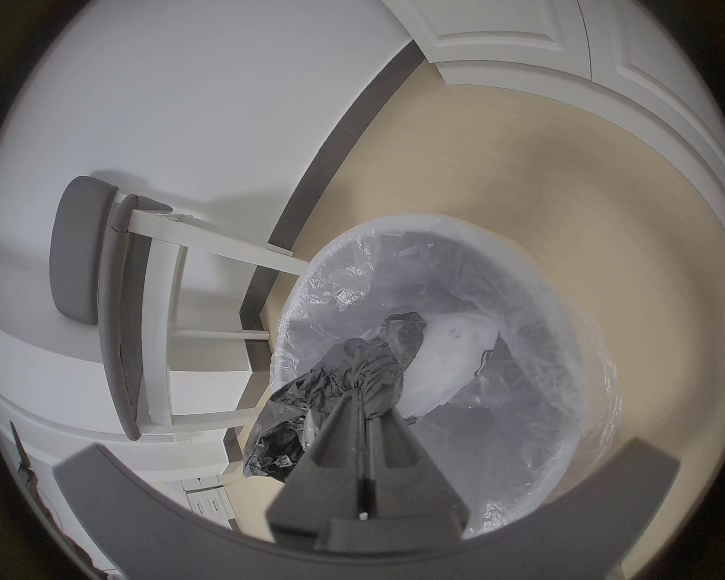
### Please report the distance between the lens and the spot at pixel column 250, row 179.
Its depth is about 482 millimeters.

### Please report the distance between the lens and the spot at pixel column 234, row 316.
Its depth is about 686 millimeters.

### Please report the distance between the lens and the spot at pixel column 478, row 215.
Its depth is about 300 millimeters.

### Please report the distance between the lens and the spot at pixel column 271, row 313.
Its depth is about 720 millimeters.

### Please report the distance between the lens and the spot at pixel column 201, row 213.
Its depth is about 449 millimeters.

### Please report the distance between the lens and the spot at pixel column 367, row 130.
Its depth is about 548 millimeters.

